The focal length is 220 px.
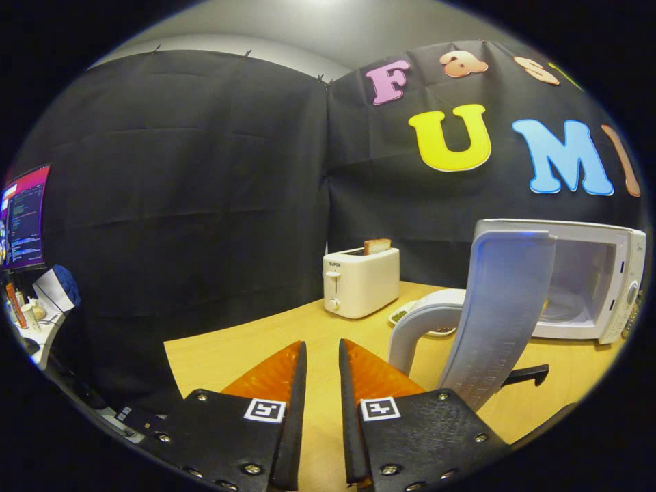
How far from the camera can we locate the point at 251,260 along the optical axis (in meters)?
0.781

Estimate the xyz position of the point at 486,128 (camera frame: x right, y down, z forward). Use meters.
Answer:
(0.523, -0.456, 0.496)

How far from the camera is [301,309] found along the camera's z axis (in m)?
0.596

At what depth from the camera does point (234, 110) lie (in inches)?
26.62

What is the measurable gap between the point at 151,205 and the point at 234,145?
0.389 metres

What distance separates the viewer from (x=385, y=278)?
1.778 feet

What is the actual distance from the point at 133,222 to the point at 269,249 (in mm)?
516

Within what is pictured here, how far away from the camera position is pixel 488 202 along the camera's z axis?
0.552m

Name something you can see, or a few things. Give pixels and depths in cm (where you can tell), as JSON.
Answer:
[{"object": "microwave", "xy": [592, 280]}, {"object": "monitor", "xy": [23, 217]}, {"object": "wooden table", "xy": [236, 348], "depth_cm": 37.7}, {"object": "white toaster", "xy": [361, 281], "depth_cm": 48.1}, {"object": "curved handle", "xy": [421, 324]}]

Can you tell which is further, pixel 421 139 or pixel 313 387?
pixel 421 139

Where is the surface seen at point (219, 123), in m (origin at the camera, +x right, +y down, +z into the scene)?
(-0.403, -0.536, 0.650)

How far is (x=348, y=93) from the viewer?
35.40 inches

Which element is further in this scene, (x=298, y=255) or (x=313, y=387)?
(x=298, y=255)

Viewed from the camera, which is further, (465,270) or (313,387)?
(465,270)

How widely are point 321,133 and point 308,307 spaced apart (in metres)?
0.880

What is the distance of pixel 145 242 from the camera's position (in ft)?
1.757

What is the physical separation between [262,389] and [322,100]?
1286 millimetres

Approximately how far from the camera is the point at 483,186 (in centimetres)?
55.5
